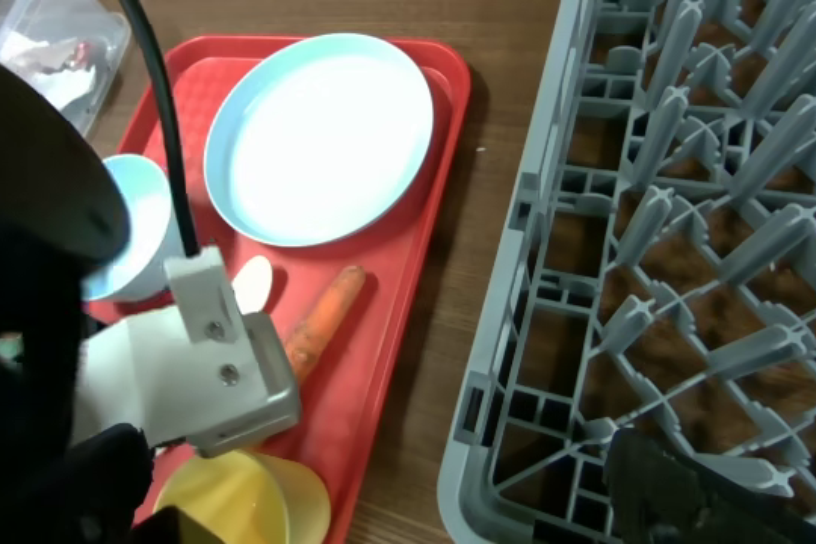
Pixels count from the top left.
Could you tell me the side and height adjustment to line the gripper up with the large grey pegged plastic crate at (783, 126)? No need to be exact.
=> Slide 19 centimetres to the right and 4 centimetres up.
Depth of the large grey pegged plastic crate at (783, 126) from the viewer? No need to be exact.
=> It's 22 centimetres away.
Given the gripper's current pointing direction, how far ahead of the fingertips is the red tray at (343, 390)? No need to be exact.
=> 18 centimetres along the approach axis.
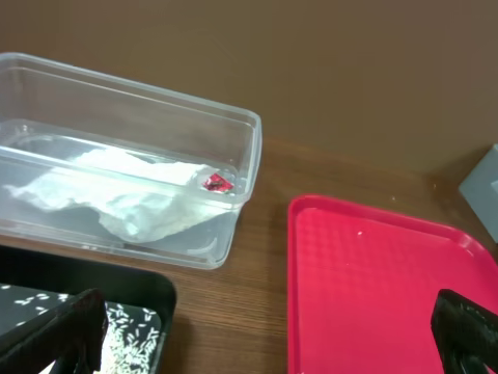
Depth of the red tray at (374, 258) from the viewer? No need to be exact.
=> It's 43 centimetres away.
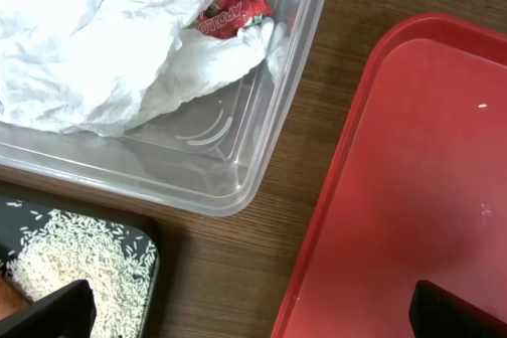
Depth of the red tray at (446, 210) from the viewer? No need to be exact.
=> It's 27 centimetres away.
